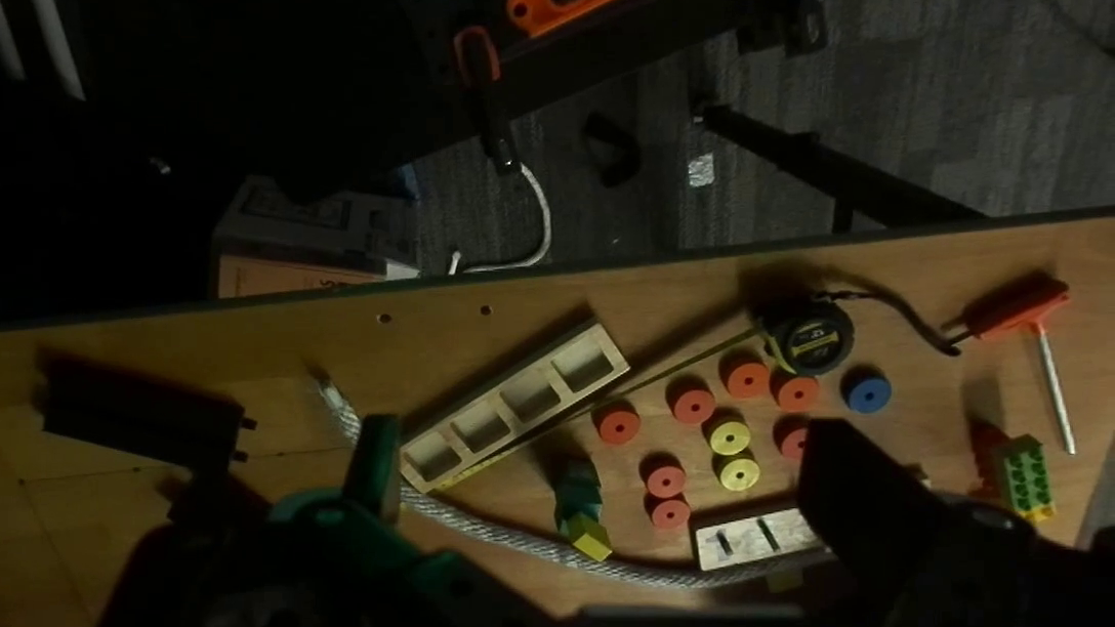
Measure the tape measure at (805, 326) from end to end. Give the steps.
Physical size ≈ 6.2 cm
Edge pixels: (797, 299), (821, 373)
Apparent size = √((821 − 797)² + (373 − 299)²) = 78 px
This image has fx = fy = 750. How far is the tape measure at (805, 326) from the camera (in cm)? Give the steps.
Distance from the camera = focal length × physical size ÷ apparent size = 750 × 6.2 ÷ 78 = 59.6 cm
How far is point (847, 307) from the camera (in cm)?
61.0
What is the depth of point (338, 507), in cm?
11.7
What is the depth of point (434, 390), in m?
0.640
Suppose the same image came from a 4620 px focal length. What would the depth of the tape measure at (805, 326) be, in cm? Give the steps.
Distance from the camera = focal length × physical size ÷ apparent size = 4620 × 6.2 ÷ 78 = 367.2 cm
